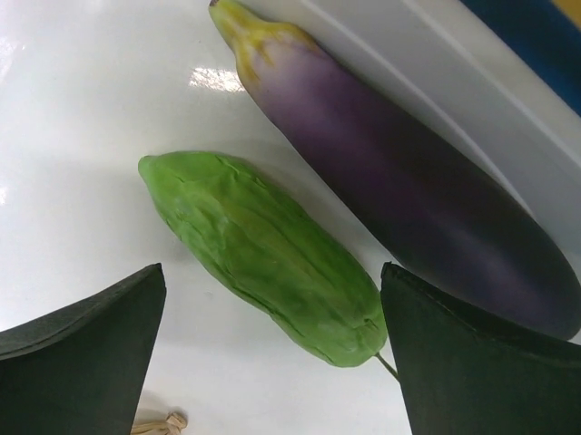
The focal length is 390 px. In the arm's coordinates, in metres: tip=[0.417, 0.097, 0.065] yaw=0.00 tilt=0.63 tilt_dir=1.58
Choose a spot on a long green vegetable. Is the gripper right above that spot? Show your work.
Long green vegetable: pixel (263, 255)
Where the gripper would land: (271, 269)
Gap right in the image ~ -0.003 m
Gap up in the image ~ 0.006 m
Image right, in the arm's axes = (cos(yaw), sin(yaw)) = (cos(0.00), sin(0.00)) = (1.000, 0.000)
Image up, in the arm's axes = (-sin(yaw), cos(yaw)) = (0.000, 1.000)
Move = gap right * image right + gap up * image up = -0.003 * (1.000, 0.000) + 0.006 * (0.000, 1.000) = (-0.003, 0.006) m
Goal = tip + move = (0.417, 0.097) + (-0.003, 0.006) = (0.414, 0.103) m
Distance to move = sqrt((-0.003)**2 + 0.006**2) = 0.007 m
Lined up (within 0.02 m)? 0.007 < 0.02, so yes
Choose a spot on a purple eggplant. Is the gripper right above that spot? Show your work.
Purple eggplant: pixel (409, 173)
Where the gripper would land: (271, 269)
Gap right in the image ~ 0.051 m
Gap up in the image ~ 0.037 m
Image right, in the arm's axes = (cos(yaw), sin(yaw)) = (cos(0.00), sin(0.00)) = (1.000, 0.000)
Image up, in the arm's axes = (-sin(yaw), cos(yaw)) = (0.000, 1.000)
Move = gap right * image right + gap up * image up = 0.051 * (1.000, 0.000) + 0.037 * (0.000, 1.000) = (0.051, 0.037) m
Goal = tip + move = (0.417, 0.097) + (0.051, 0.037) = (0.468, 0.134) m
Distance to move = sqrt(0.051**2 + 0.037**2) = 0.063 m
Lined up (within 0.02 m)? 0.063 >= 0.02, so no
